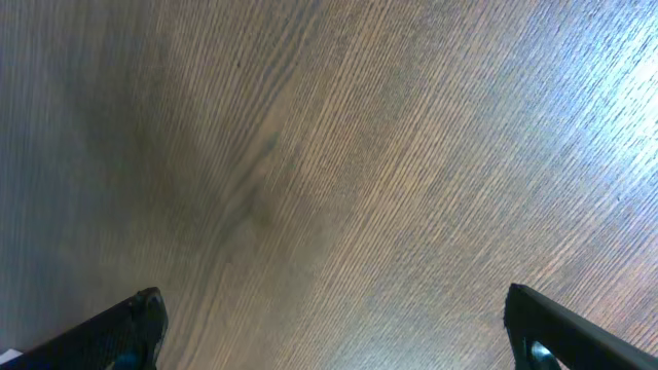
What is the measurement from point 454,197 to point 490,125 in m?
0.04

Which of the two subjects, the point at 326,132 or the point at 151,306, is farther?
the point at 326,132

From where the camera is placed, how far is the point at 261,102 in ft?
0.68

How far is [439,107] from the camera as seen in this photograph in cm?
18.5

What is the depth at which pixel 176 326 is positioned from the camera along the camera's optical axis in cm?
27.8

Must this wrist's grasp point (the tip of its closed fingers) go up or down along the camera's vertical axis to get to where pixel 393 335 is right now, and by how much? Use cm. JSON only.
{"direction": "down", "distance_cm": 7.2}

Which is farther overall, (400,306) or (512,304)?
(400,306)

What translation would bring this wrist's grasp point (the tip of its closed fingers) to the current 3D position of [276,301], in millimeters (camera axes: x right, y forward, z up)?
(-37, 152, -53)

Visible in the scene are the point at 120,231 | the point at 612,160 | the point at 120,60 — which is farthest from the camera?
the point at 120,231

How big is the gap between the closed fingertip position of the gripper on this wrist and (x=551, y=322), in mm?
55

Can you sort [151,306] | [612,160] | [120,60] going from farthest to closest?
[120,60], [612,160], [151,306]

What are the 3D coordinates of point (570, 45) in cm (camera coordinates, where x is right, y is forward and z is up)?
(12.1, 16.4, 6.8)

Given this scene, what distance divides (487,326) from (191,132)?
0.23 metres

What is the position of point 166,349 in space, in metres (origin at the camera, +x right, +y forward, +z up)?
(-0.140, 0.289, -0.145)

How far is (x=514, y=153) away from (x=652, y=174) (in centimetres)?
6.7

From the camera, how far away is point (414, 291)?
220 mm

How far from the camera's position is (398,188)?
0.665ft

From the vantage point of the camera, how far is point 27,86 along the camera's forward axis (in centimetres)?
24.3

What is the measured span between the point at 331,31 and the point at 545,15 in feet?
0.35

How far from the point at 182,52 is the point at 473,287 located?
23.6 cm

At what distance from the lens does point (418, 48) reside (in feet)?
0.59

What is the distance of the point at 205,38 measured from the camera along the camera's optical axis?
20.3 cm

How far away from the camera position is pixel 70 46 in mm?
226

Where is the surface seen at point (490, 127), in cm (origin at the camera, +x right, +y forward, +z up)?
(9.0, 18.2, 3.1)

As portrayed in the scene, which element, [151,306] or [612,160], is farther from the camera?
[612,160]

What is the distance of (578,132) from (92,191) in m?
0.33

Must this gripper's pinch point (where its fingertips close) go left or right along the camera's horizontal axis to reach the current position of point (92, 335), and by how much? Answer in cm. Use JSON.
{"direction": "left", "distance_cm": 4.8}
